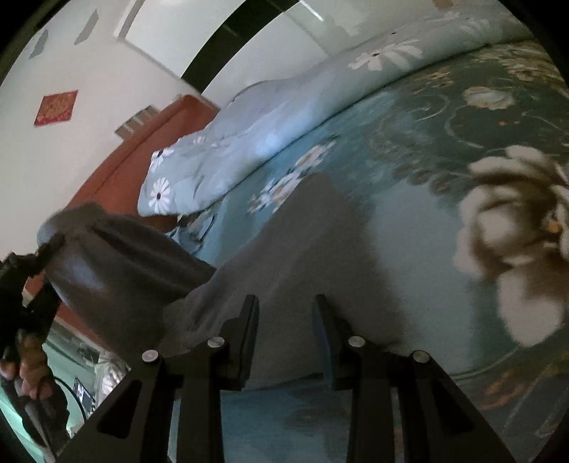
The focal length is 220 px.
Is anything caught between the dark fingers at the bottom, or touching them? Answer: Seemingly nothing gripped; dark grey cloth is right by them
depth from camera for the teal floral blanket at pixel [445, 221]
Round it. Answer: 13 cm
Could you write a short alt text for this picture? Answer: A dark grey garment lies on a flower-patterned bed in front of a black two-fingered gripper.
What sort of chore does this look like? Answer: Handling or folding laundry on a bed
Which one is deeper in the image, the surface at [138, 125] or the pale blue daisy-print quilt at pixel [249, 142]? Answer: the surface at [138, 125]
